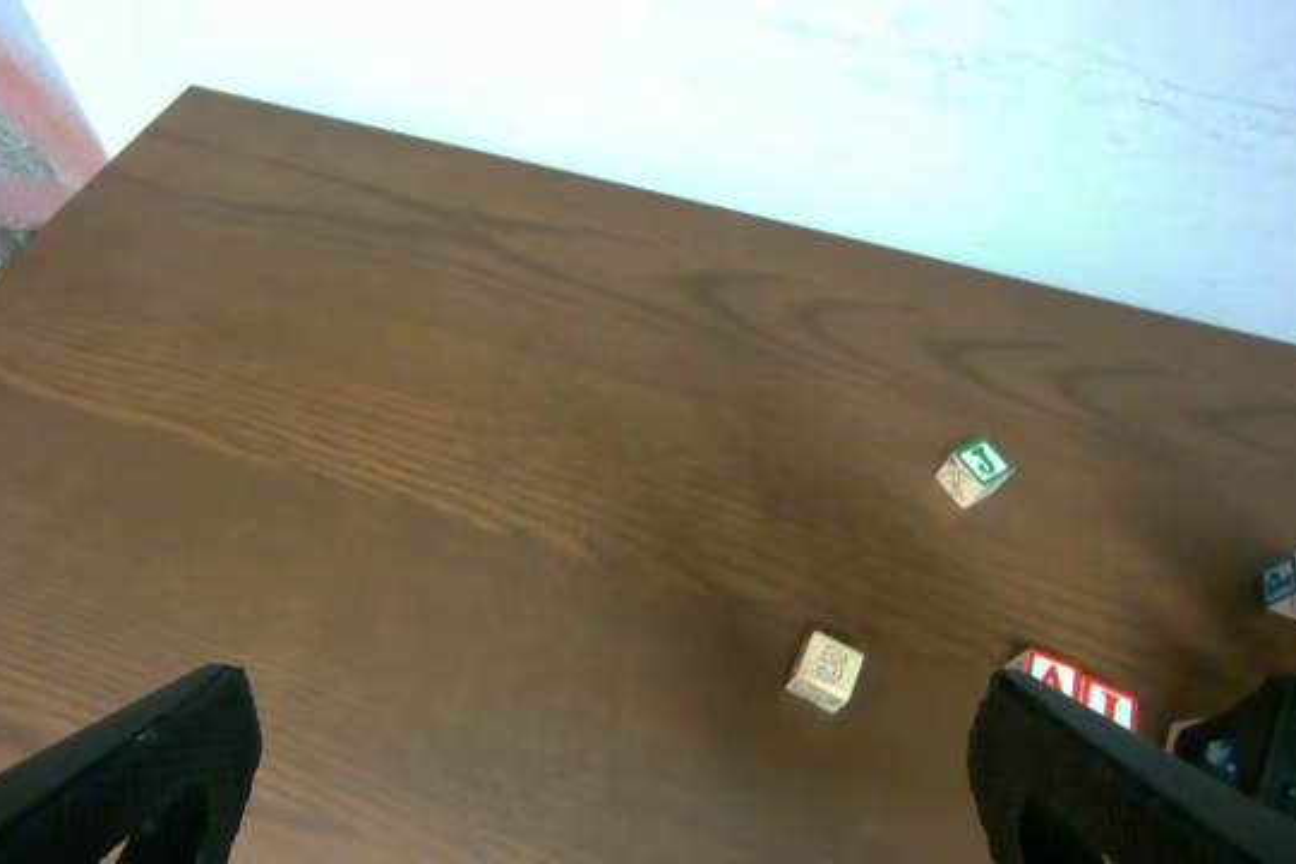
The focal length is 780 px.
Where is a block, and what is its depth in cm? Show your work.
Location: (829, 661)
Edge pixels: (797, 657), (853, 685)
Size in the image = √((853 − 797)² + (685 − 657)²) = 63 px
Physical size ≈ 3.3 cm
Distance from the camera = focal length × physical size / size in the image = 780 × 3.3 / 63 = 40.9 cm
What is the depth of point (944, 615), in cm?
47.7
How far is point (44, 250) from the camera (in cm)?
61.0
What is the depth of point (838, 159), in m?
0.646
